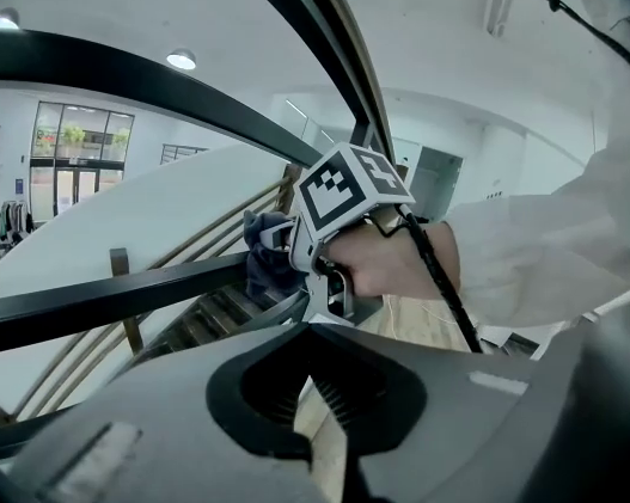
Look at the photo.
- How much greater is the camera distance to the surface at 158,147 than to the surface at 208,182? Give it in metres.
- Around 3.08 metres deeper.
- How much greater is the camera distance to the surface at 151,149 than to the surface at 163,221? Give it in metres.
- Around 3.14 metres deeper.
- How much greater is the camera distance to the surface at 175,245 than to the surface at 383,241? Give it in metres.
- Around 1.27 metres deeper.
- Guess how far the surface at 448,124 is from the lens. Give it in metres.
- Somewhere near 2.59 metres.
